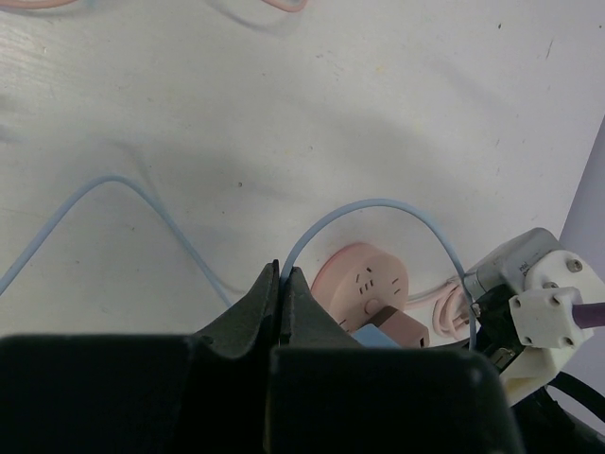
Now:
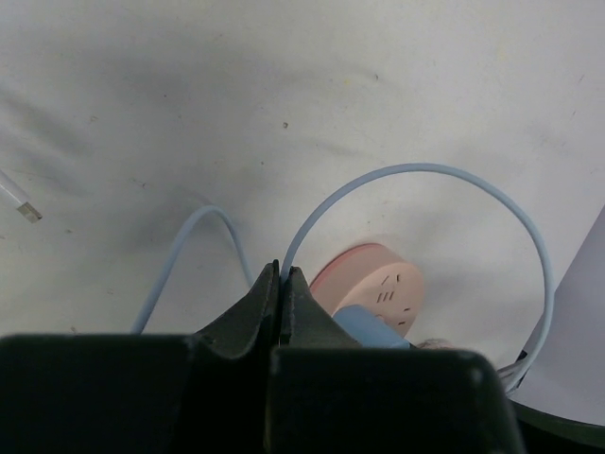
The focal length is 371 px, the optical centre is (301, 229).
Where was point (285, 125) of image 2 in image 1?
[240, 184]
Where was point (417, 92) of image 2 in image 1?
[347, 157]
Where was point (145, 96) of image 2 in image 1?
[136, 167]
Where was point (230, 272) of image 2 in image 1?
[201, 299]
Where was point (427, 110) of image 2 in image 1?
[358, 170]
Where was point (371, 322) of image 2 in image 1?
hidden
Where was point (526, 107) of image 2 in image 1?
[449, 165]
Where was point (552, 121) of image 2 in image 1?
[478, 176]
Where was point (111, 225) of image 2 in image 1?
[109, 257]
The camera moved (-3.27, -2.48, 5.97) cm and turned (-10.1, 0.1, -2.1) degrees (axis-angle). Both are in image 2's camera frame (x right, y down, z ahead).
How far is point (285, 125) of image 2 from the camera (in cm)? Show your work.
Match in image 1: (240, 184)
Lens distortion: small
With the camera's turn undone = (240, 184) rotated by (10.1, -0.1, 2.1) degrees = (240, 113)
Disparity in x = 240 - 285 = -45 px
Pixels from centre = 240 - 301 = -61 px
Depth = (focal length * move right - pixels from centre * move ahead) / disparity = (371 * (-3.27) - (-61) * 5.97) / (-45) = (-1213.17 - (-364.17)) / (-45) = -849 / (-45) = 18.9 cm
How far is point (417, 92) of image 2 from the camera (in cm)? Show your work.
Match in image 1: (347, 157)
Lens distortion: small
With the camera's turn undone = (347, 157) rotated by (10.1, -0.1, 2.1) degrees = (353, 88)
Disparity in x = 353 - 417 = -64 px
Pixels from centre = 353 - 301 = 52 px
Depth = (focal length * move right - pixels from centre * move ahead) / disparity = (371 * (-3.27) - 52 * 5.97) / (-64) = (-1213.17 - 310.44) / (-64) = -1523.61 / (-64) = 23.8 cm
